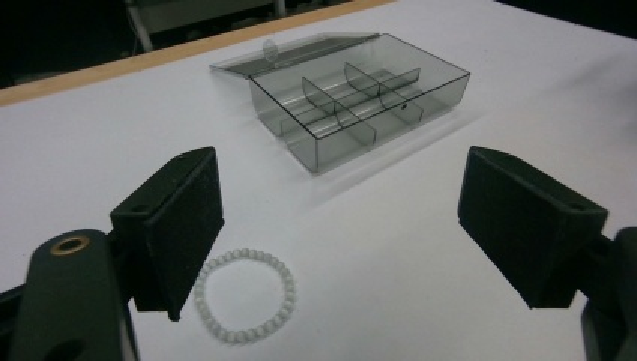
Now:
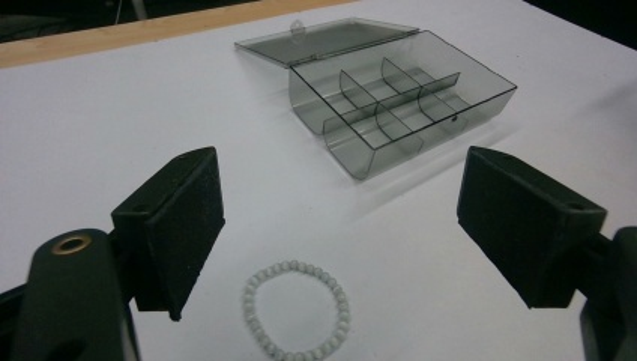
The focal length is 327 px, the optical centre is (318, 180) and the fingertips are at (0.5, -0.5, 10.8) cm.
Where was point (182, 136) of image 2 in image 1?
[155, 148]
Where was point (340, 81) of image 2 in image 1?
[303, 88]
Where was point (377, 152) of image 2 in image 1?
[321, 142]
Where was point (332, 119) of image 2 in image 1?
[288, 119]
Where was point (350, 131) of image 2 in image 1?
[302, 128]
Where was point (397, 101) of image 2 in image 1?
[356, 99]
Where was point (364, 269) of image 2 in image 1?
[314, 254]
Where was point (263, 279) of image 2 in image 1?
[215, 266]
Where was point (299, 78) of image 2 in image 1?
[258, 87]
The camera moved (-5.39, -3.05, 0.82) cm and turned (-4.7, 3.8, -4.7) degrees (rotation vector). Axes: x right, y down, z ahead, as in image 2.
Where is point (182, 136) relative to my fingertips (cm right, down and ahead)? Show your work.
In image 1: (155, 148)
Lens distortion: small
Without the rotation = (155, 148) rotated by (4.7, -3.8, 4.7) degrees = (129, 104)
Parallax in x = 129 − 182 = -53 px
Pixels from centre = 129 − 318 = -189 px
Depth = (focal length × move right − pixels from centre × move ahead) / parallax = (327 × (-5.39) − (-189) × 0.82) / (-53) = (-1762.53 − (-154.98)) / (-53) = -1607.55 / (-53) = 30.3 cm
Right of the camera = (x − centre x) × depth / focal length = (182 − 318) × 30.3 / 327 = -12.6 cm
Down from the camera = (y − centre y) × depth / focal length = (136 − 180) × 30.3 / 327 = -4.1 cm
From the fingertips = (right, down, depth) − fingertips = (-12.6, -4.1, 30.3) − (0.5, -0.5, 10.8) = (-13.1, -3.6, 19.5) cm
Is that point where the fingertips would close? no
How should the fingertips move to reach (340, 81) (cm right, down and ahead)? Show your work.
In image 1: (303, 88)
Lens distortion: small
Without the rotation = (303, 88) rotated by (4.7, -3.8, 4.7) degrees = (289, 56)
Parallax in x = 289 − 340 = -51 px
Pixels from centre = 289 − 318 = -29 px
Depth = (focal length × move right − pixels from centre × move ahead) / parallax = (327 × (-5.39) − (-29) × 0.82) / (-51) = (-1762.53 − (-23.78)) / (-51) = -1738.75 / (-51) = 34.1 cm
Right of the camera = (x − centre x) × depth / focal length = (340 − 318) × 34.1 / 327 = 2.3 cm
Down from the camera = (y − centre y) × depth / focal length = (81 − 180) × 34.1 / 327 = -10.3 cm
From the fingertips = (right, down, depth) − fingertips = (2.3, -10.3, 34.1) − (0.5, -0.5, 10.8) = (1.8, -9.8, 23.3) cm
Is that point where the fingertips would close? no
